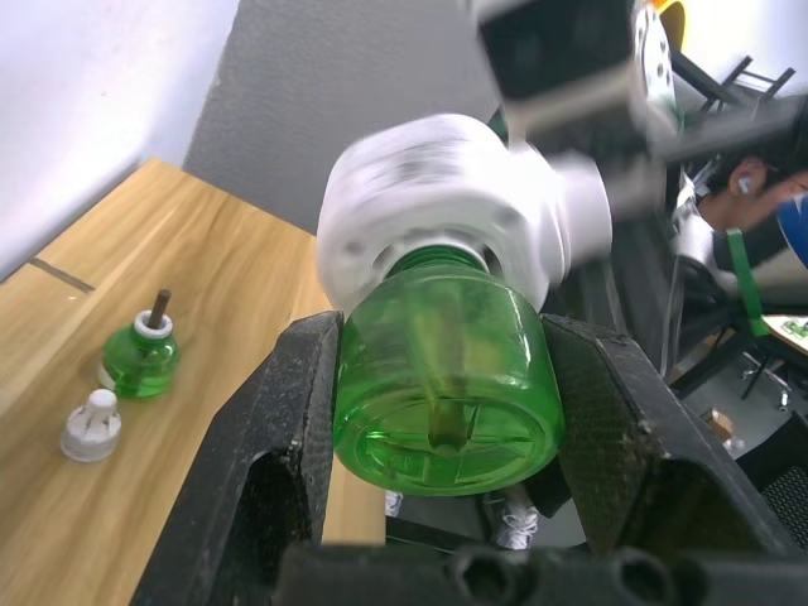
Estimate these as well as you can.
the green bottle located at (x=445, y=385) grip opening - 4 cm
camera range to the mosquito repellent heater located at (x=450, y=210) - 11 cm
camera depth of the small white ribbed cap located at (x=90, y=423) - 20 cm
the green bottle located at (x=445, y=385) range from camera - 8 cm
